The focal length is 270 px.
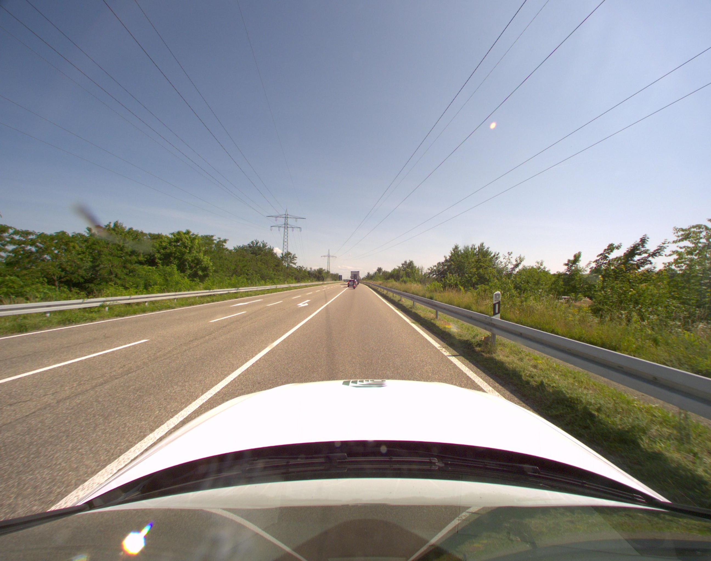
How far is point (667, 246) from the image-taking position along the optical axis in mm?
13739

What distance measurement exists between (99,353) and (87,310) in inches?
352

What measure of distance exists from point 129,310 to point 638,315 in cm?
1845

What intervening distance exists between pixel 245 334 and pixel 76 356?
128 inches

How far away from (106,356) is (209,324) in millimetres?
3803

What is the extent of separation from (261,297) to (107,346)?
622 inches

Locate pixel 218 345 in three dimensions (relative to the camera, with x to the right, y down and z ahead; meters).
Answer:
(-3.31, 1.54, 6.20)

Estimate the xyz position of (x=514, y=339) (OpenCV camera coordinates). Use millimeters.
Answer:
(2610, 1013, 4505)

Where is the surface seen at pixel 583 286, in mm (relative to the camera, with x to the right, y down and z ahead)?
(14339, 493, 17125)

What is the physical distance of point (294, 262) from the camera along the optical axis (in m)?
70.3

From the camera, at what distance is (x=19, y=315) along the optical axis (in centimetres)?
807

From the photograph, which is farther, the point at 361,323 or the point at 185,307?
the point at 185,307

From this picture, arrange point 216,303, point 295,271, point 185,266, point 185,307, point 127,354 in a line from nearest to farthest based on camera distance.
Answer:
point 127,354 < point 185,307 < point 216,303 < point 185,266 < point 295,271

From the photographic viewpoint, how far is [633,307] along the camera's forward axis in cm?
776

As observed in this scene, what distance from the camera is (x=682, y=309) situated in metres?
7.28

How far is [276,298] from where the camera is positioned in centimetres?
2117

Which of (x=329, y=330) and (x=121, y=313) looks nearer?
(x=329, y=330)

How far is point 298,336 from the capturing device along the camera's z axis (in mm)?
7139

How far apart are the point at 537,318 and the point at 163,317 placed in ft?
46.8

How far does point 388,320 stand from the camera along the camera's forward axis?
31.5 ft

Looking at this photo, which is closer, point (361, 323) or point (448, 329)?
point (448, 329)

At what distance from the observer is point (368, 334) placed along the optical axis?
24.2ft

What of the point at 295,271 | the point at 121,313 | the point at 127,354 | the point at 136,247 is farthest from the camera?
the point at 295,271
